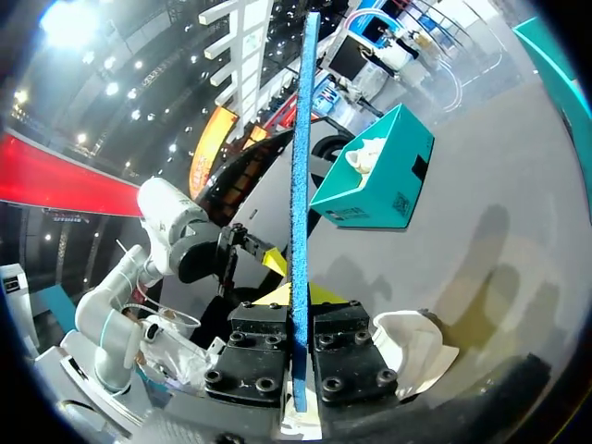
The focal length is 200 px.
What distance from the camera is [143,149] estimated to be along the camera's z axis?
415.7 cm

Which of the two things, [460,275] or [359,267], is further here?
[359,267]

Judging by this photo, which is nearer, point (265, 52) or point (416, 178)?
point (416, 178)

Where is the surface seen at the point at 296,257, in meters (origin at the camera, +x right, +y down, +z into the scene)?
(-0.002, 0.019, 0.081)

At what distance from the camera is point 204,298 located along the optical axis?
2.35 m

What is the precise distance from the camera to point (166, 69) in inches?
126.36

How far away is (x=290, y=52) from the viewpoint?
6.19 metres

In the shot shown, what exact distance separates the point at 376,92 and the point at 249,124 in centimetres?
454.3

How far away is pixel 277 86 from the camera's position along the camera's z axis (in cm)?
679.7

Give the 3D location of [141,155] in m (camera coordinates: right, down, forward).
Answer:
(-4.674, -1.684, 4.213)

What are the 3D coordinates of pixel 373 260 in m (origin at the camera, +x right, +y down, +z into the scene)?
(0.170, 0.111, 0.427)

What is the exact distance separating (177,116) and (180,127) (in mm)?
461

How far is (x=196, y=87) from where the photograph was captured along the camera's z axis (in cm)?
455.5

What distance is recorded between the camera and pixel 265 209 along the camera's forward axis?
8.536 ft

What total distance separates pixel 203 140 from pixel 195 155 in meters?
0.60

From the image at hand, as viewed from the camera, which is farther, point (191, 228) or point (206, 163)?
point (206, 163)

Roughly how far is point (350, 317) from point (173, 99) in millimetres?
6416

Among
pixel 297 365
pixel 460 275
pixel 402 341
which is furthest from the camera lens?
pixel 460 275

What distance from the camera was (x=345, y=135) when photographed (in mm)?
2955

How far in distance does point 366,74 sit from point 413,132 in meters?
6.41

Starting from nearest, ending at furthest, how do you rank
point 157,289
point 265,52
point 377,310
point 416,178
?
point 377,310 → point 416,178 → point 157,289 → point 265,52

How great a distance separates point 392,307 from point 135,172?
6617 mm

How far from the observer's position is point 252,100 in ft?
21.48
